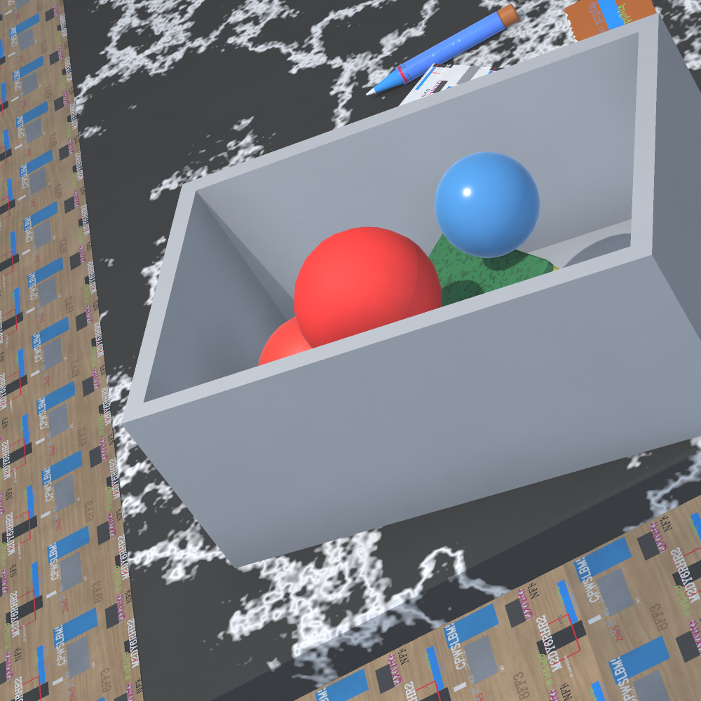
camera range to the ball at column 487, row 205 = 1.3 m
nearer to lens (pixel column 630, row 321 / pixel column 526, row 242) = pixel column 630, row 321
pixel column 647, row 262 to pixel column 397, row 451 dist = 0.2 m
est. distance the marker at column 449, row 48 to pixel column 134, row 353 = 0.3 m
